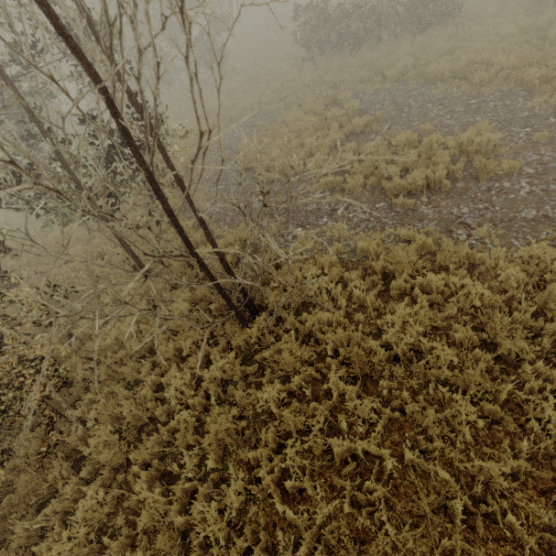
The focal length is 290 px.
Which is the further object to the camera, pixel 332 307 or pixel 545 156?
pixel 545 156

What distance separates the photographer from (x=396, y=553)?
3.28m

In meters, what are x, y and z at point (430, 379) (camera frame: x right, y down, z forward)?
(2.30, 1.52, 4.38)

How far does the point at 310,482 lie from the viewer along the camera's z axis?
3.72 meters

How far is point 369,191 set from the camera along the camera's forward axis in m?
8.22

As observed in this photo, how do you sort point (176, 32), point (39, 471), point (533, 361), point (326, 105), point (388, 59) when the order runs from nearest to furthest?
point (533, 361) < point (39, 471) < point (326, 105) < point (388, 59) < point (176, 32)

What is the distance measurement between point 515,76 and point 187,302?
13650mm

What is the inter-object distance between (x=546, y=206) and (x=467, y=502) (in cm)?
599

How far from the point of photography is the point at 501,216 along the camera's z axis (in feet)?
20.3

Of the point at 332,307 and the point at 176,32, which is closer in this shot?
the point at 332,307

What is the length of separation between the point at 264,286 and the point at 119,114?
4.22 meters

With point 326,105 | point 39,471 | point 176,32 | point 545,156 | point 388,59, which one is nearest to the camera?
point 39,471

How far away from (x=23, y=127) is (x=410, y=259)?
15.2 metres

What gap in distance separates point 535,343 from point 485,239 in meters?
2.37

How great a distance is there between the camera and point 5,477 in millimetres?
4816

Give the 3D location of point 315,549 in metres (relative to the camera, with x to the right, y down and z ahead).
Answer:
(0.45, 3.19, 3.51)

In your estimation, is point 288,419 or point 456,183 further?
point 456,183

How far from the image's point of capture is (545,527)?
3.09 meters

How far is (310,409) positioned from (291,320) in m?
1.73

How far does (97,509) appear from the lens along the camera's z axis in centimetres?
431

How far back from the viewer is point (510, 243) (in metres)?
5.65

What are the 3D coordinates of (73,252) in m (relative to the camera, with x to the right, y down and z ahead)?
(-6.70, -0.85, 9.72)
